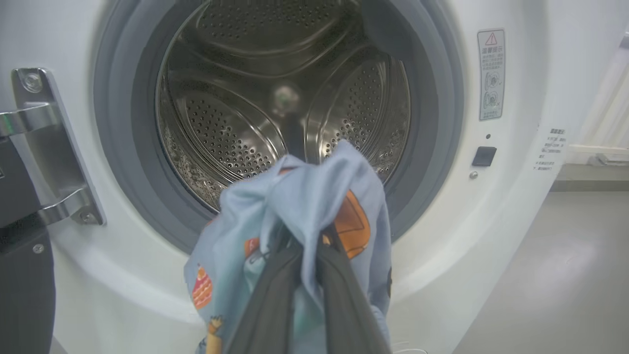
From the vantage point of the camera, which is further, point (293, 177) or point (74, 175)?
point (74, 175)

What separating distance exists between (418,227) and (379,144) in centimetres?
36.1

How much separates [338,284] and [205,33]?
563 millimetres

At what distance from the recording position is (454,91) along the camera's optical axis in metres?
0.221

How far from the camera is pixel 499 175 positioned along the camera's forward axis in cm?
26.8

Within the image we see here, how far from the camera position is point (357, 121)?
0.612 m

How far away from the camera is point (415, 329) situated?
0.369 metres

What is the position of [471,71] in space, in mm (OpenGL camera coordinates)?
(146, 110, -216)

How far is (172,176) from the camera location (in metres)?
0.293

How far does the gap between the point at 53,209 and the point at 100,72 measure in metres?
0.119

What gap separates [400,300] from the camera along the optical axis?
32.6cm

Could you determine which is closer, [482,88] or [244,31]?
[482,88]

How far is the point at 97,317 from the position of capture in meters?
0.266

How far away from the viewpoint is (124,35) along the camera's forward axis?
166mm

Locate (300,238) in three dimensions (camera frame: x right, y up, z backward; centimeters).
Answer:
(-0.4, -1.6, -7.9)

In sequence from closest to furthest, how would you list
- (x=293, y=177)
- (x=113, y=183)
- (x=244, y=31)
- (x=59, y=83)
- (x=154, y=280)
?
(x=293, y=177) → (x=59, y=83) → (x=113, y=183) → (x=154, y=280) → (x=244, y=31)

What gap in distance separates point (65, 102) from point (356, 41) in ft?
1.655
